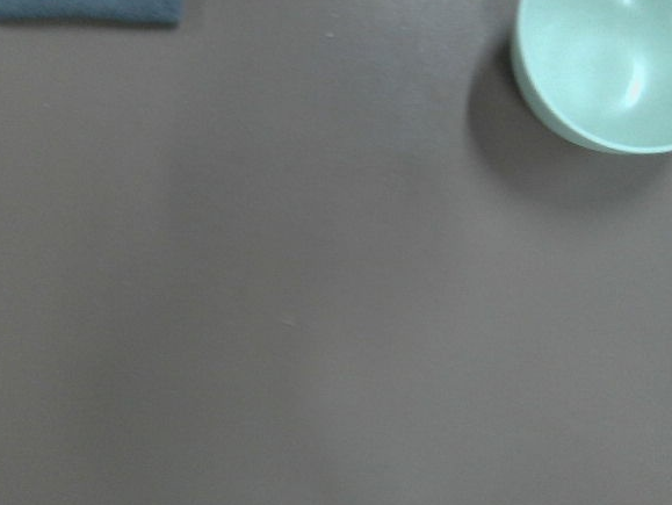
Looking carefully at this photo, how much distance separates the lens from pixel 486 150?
333mm

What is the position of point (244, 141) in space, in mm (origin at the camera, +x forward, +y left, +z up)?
(331, 57, 69)

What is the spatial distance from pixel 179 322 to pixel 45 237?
3.78 inches

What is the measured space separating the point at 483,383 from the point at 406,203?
12.0cm

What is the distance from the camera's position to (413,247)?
331 millimetres

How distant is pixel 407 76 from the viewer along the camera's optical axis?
13.15 inches

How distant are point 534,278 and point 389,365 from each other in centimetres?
10.5

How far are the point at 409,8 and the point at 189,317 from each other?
0.23 metres

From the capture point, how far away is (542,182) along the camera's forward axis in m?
0.33

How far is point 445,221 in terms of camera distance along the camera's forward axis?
0.33 meters

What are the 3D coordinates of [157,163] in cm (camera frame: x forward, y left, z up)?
(32.9, 11.0, 5.5)

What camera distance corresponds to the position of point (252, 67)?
0.33 metres

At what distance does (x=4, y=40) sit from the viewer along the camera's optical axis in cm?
33.0

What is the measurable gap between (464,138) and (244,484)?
9.84 inches

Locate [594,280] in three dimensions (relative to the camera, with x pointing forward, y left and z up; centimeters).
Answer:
(33.2, -16.0, -1.7)

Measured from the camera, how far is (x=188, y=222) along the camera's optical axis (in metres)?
0.33

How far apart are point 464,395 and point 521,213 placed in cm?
11.8

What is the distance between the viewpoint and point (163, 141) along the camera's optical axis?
33.0 centimetres
